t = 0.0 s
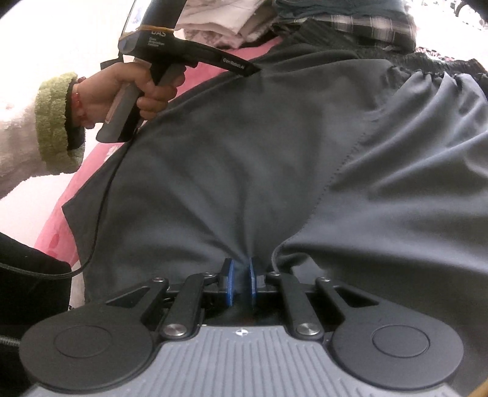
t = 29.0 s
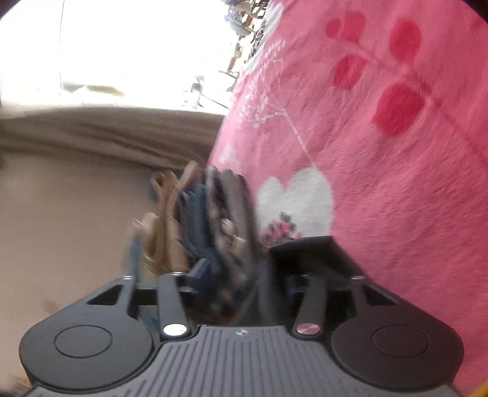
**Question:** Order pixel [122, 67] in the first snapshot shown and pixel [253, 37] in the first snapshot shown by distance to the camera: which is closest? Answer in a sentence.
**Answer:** When pixel [122, 67] in the first snapshot shown and pixel [253, 37] in the first snapshot shown are compared by distance to the camera, the closer is pixel [122, 67] in the first snapshot shown.

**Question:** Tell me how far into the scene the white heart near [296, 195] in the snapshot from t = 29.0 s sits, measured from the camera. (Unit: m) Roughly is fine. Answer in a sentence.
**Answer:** The distance from the camera to the white heart near [296, 195] in the snapshot from t = 29.0 s is 0.26 meters.

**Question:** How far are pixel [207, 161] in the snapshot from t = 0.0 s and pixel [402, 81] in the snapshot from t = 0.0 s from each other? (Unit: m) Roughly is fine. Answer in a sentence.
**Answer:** As the crow flies, pixel [207, 161] in the snapshot from t = 0.0 s to pixel [402, 81] in the snapshot from t = 0.0 s is 0.22 meters.

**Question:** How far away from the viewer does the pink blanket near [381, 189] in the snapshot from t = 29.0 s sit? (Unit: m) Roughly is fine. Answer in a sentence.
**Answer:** The pink blanket near [381, 189] in the snapshot from t = 29.0 s appears at a camera distance of 0.14 meters.

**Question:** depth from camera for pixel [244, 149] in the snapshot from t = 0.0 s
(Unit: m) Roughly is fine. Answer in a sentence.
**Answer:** The camera is separated from pixel [244, 149] in the snapshot from t = 0.0 s by 0.21 meters.

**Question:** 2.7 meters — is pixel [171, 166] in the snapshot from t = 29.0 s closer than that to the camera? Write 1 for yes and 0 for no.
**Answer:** 1

